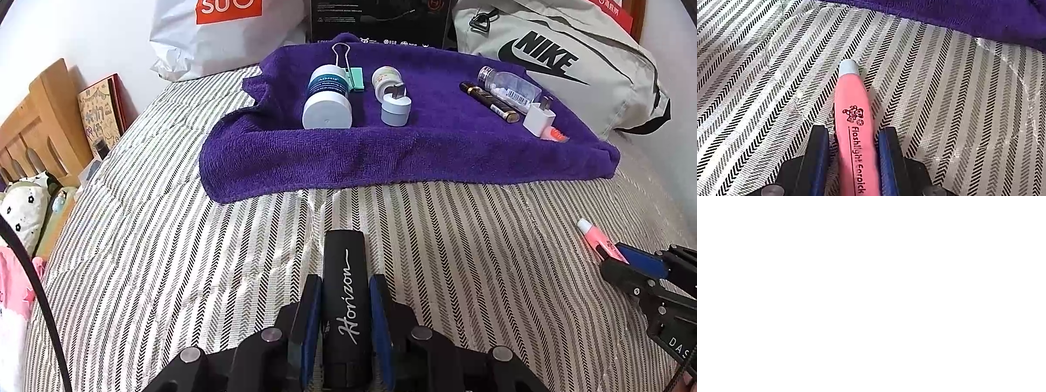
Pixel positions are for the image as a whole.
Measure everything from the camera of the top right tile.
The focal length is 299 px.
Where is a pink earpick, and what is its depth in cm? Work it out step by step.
Location: (854, 152)
Endpoints: (838, 157), (876, 153)
Apparent span = √((876 - 838)² + (157 - 153)²) = 38 px
Real span ≈ 1.5 cm
Distance = focal length × real span / apparent span = 299 × 1.5 / 38 = 11.8 cm
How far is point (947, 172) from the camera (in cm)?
11.6
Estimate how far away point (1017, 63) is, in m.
0.156
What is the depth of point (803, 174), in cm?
8.8
